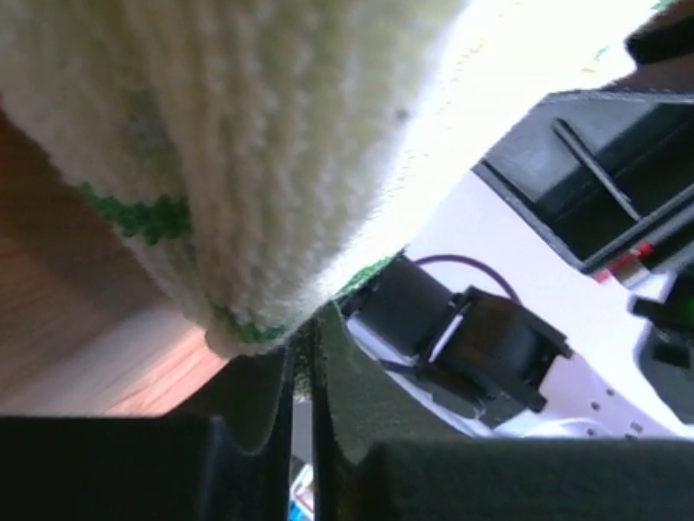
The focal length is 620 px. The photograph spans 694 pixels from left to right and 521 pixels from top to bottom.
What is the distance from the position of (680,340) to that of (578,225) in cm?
12.2

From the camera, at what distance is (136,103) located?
0.192 feet

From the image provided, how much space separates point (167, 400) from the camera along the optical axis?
0.18m

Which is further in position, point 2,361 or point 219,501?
point 2,361

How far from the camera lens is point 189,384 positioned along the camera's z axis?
0.630 ft

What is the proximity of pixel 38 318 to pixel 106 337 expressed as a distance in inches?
1.09

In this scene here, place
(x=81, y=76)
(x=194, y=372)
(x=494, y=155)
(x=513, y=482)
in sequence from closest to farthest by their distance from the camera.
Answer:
(x=513, y=482), (x=81, y=76), (x=494, y=155), (x=194, y=372)

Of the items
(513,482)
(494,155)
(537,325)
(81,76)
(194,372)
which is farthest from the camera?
(537,325)

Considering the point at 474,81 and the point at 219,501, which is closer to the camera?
the point at 219,501

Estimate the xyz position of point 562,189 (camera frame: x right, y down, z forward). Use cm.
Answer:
(6.4, -2.1, 18.5)

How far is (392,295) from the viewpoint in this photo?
0.46 m

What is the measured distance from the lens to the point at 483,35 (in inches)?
2.45

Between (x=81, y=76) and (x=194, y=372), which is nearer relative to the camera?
(x=81, y=76)

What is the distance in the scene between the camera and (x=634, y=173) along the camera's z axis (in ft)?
0.62

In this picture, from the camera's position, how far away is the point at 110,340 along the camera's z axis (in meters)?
0.10

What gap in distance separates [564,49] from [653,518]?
0.06 m

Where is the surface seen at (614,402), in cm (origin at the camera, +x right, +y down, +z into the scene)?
(18.7, 9.8, 44.7)

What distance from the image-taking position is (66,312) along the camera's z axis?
7.9 centimetres

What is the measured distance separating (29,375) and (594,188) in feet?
0.54

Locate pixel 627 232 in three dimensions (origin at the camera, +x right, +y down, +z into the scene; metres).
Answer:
(0.084, -0.009, 0.190)

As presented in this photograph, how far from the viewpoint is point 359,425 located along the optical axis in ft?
0.24

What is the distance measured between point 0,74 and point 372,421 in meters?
0.05
